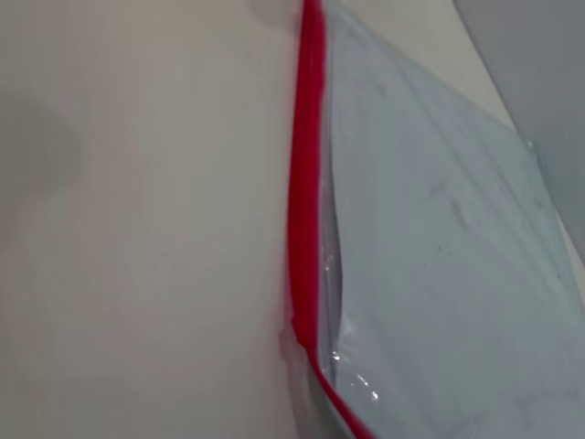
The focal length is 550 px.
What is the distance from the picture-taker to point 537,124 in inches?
17.51

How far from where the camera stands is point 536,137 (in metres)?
0.45

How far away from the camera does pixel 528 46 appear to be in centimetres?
44.6

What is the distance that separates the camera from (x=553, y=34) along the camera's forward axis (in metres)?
0.43

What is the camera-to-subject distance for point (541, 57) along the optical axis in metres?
0.44

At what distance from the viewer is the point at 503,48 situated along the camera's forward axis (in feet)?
1.52

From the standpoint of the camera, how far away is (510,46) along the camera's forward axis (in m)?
0.46
